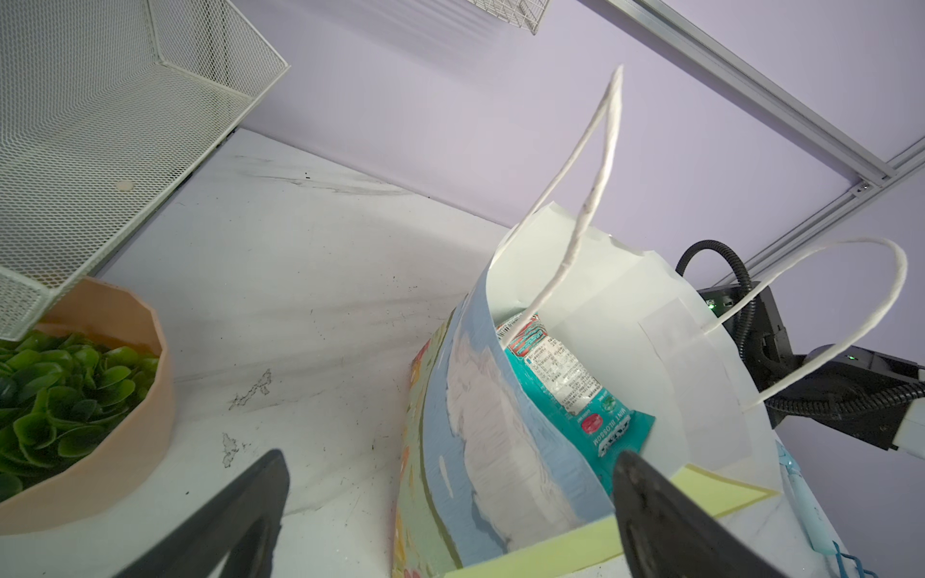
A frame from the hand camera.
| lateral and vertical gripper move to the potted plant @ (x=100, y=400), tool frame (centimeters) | 22.5 to the left, 6.6 down |
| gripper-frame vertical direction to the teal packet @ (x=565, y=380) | down |
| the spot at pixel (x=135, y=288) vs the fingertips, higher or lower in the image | higher |
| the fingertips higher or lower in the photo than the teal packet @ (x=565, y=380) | lower |
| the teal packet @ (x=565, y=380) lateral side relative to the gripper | right |
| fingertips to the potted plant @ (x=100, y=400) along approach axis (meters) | 0.089 |
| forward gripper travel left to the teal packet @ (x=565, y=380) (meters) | 0.149 |
